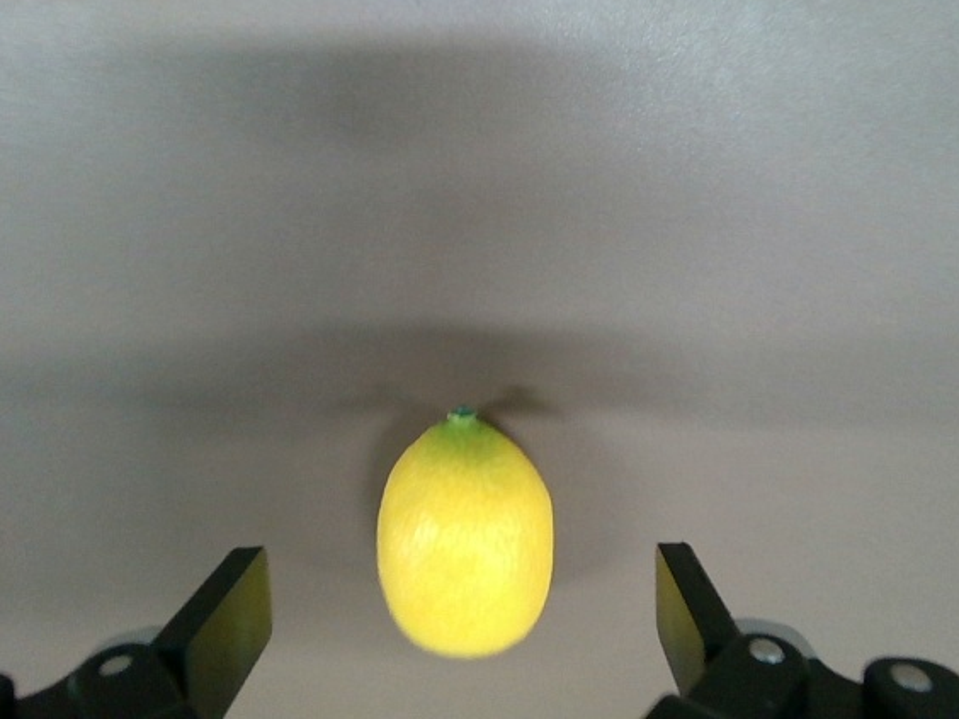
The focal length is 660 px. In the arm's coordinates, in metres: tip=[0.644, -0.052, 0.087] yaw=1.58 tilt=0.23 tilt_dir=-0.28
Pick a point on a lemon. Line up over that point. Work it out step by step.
Lemon: at (463, 548)
Where the gripper would land: (491, 398)
Error right in the picture: about -0.006 m
Error up in the picture: about -0.029 m
Picture right, in the arm's axes = (cos(yaw), sin(yaw)) = (cos(1.58), sin(1.58)) = (-0.009, 1.000)
Picture up, in the arm's axes = (-sin(yaw), cos(yaw)) = (-1.000, -0.009)
Move = error right * picture right + error up * picture up = -0.006 * (-0.009, 1.000) + (-0.029) * (-1.000, -0.009) = (0.029, -0.006) m
Goal = tip + move = (0.644, -0.052) + (0.029, -0.006) = (0.673, -0.058) m
Length of the move = sqrt(0.029^2 + (-0.006)^2) = 0.030 m
Lined up to begin with (within 0.02 m)? 0.030 >= 0.02, so no
